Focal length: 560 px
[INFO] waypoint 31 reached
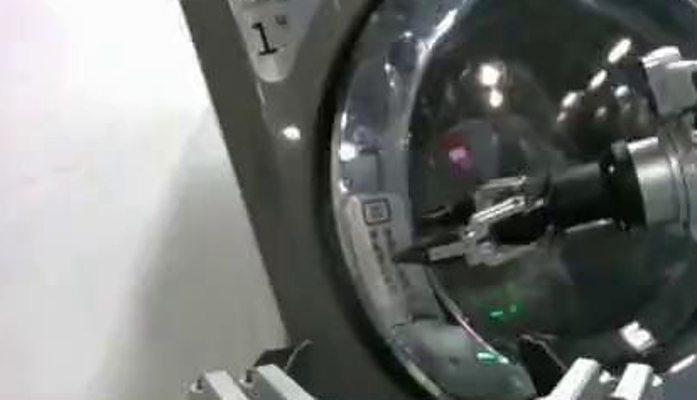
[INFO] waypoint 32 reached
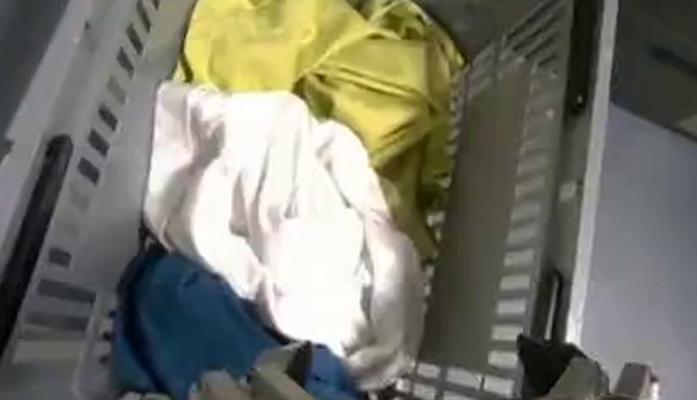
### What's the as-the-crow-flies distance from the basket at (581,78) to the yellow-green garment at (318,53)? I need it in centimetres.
26.2 centimetres

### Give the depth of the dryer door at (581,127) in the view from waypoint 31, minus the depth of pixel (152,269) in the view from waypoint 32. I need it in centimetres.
11.0 centimetres

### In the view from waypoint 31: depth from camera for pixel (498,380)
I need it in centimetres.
49.7 centimetres

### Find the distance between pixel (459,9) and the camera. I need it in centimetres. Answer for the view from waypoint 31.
54.8 centimetres

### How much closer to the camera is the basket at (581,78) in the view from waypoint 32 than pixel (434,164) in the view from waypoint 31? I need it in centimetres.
16.6 centimetres

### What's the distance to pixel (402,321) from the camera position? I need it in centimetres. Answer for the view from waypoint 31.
50.7 centimetres

